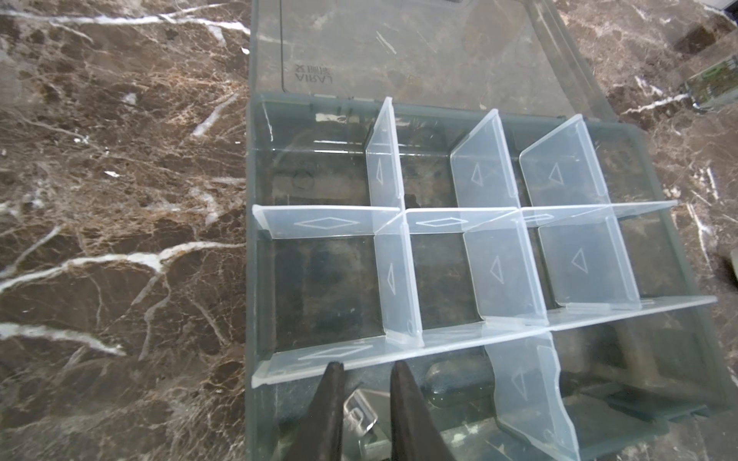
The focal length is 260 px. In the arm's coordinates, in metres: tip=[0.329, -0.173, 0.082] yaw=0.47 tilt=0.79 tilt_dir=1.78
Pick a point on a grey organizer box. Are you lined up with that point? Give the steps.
Grey organizer box: pixel (572, 215)
Where the gripper would land if lowered vertically: (337, 354)
Error right in the image ≈ 0.157 m
Error up in the image ≈ 0.081 m
Image right, in the arm's axes = (cos(yaw), sin(yaw)) = (cos(0.47), sin(0.47)) = (0.892, 0.453)
Image up, in the arm's axes = (-sin(yaw), cos(yaw)) = (-0.453, 0.892)
Move = error right × image right + error up × image up = 0.157 × (0.892, 0.453) + 0.081 × (-0.453, 0.892) = (0.103, 0.143) m
Goal = tip + move = (0.329, -0.173) + (0.103, 0.143) = (0.432, -0.030) m
Distance to move = √(0.103² + 0.143²) = 0.176 m
Lined up (within 0.02 m)? 0.176 ≥ 0.02, so no
